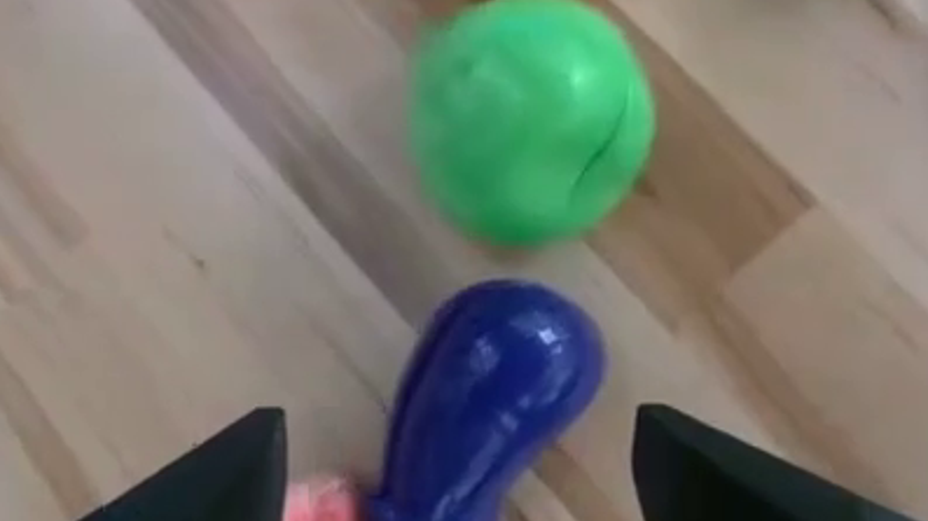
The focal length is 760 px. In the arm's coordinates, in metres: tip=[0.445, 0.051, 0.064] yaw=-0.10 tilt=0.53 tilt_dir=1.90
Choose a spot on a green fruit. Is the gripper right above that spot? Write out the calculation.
Green fruit: pixel (531, 106)
Spot straight below the gripper: (501, 429)
Offset right in the picture ≈ 0.008 m
Offset up in the picture ≈ 0.059 m
Picture right, in the arm's axes = (cos(yaw), sin(yaw)) = (cos(-0.10), sin(-0.10)) = (0.995, -0.100)
Picture up, in the arm's axes = (-sin(yaw), cos(yaw)) = (0.100, 0.995)
Move = offset right × picture right + offset up × picture up = 0.008 × (0.995, -0.100) + 0.059 × (0.100, 0.995) = (0.014, 0.058) m
New position = tip + move = (0.445, 0.051) + (0.014, 0.058) = (0.459, 0.109) m
Distance to move = √(0.014² + 0.058²) = 0.060 m
Lined up (within 0.02 m)? 0.060 ≥ 0.02, so no
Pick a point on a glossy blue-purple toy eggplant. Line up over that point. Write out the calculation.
Glossy blue-purple toy eggplant: pixel (501, 384)
Spot straight below the gripper: (501, 429)
Offset right in the picture ≈ 0.000 m
Offset up in the picture ≈ 0.009 m
Picture right, in the arm's axes = (cos(yaw), sin(yaw)) = (cos(-0.10), sin(-0.10)) = (0.995, -0.100)
Picture up, in the arm's axes = (-sin(yaw), cos(yaw)) = (0.100, 0.995)
Move = offset right × picture right + offset up × picture up = 0.000 × (0.995, -0.100) + 0.009 × (0.100, 0.995) = (0.001, 0.009) m
New position = tip + move = (0.445, 0.051) + (0.001, 0.009) = (0.446, 0.060) m
Distance to move = √(0.001² + 0.009²) = 0.009 m
Lined up already (within 0.02 m)? 0.009 < 0.02, so yes
